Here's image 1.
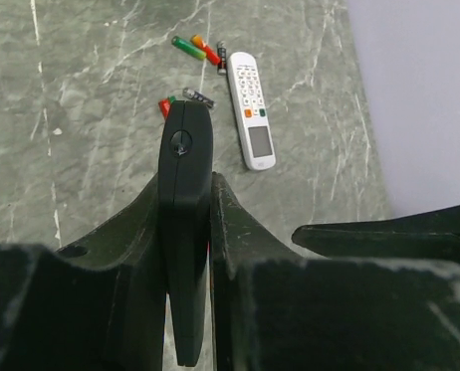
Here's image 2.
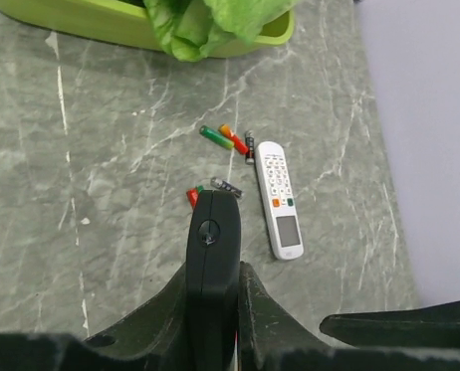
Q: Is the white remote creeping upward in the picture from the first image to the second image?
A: no
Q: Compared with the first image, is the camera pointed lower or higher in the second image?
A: higher
